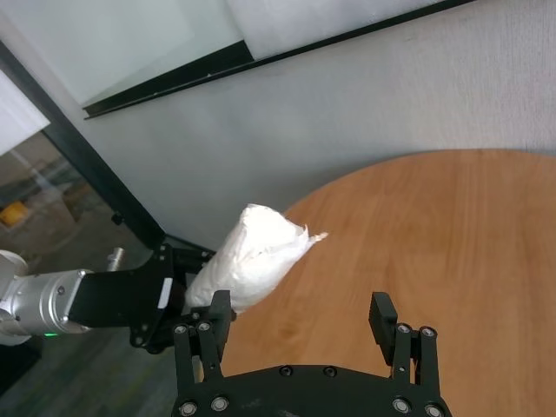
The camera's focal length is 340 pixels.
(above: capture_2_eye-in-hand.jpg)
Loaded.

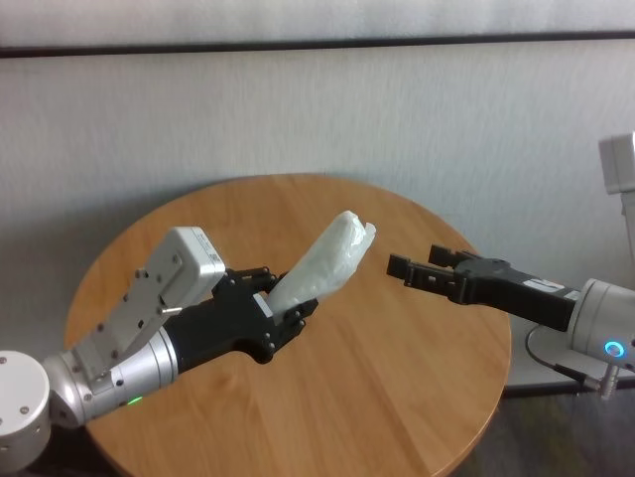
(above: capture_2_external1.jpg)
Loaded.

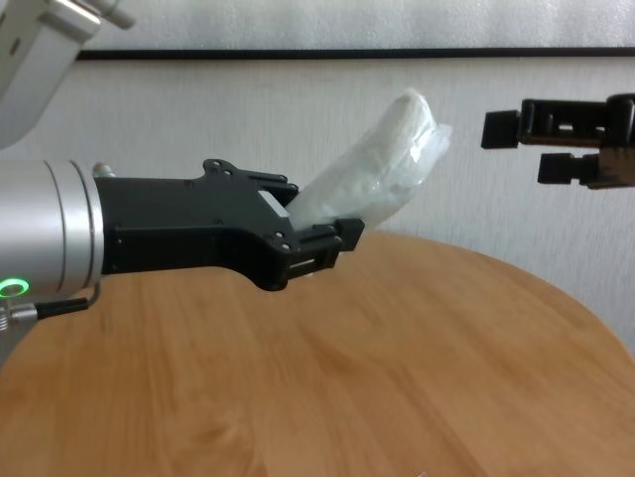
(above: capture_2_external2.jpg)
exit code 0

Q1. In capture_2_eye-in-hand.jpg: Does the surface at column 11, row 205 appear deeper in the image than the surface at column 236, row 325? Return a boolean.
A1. True

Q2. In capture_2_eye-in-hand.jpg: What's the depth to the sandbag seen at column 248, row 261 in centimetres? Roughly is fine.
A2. About 22 centimeters

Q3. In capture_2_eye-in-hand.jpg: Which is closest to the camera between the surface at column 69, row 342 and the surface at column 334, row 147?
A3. The surface at column 334, row 147

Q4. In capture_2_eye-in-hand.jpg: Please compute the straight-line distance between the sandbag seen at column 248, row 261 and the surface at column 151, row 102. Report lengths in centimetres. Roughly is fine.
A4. About 115 centimeters

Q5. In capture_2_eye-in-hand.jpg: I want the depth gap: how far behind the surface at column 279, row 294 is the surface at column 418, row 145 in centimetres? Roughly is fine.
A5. About 12 centimeters

